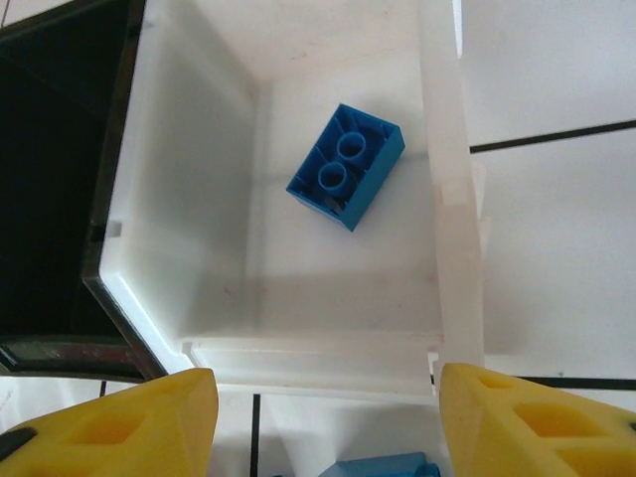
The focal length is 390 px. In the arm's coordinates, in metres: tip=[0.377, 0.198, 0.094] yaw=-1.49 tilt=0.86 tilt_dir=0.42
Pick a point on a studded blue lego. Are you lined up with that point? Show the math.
Studded blue lego: at (359, 148)
Going straight down, the gripper lands at: (378, 384)
Offset right in the picture ≈ -0.005 m
Offset up in the picture ≈ 0.102 m
Picture right, in the arm's axes = (cos(yaw), sin(yaw)) = (cos(-1.49), sin(-1.49)) = (0.081, -0.997)
Picture up, in the arm's axes = (-sin(yaw), cos(yaw)) = (0.997, 0.081)
Move = offset right · picture right + offset up · picture up = -0.005 · (0.081, -0.997) + 0.102 · (0.997, 0.081) = (0.101, 0.013) m
New position = tip + move = (0.377, 0.198) + (0.101, 0.013) = (0.478, 0.211) m
Length of the move = √(0.101² + 0.013²) = 0.102 m
Lined up (within 0.02 m)? 0.102 ≥ 0.02, so no
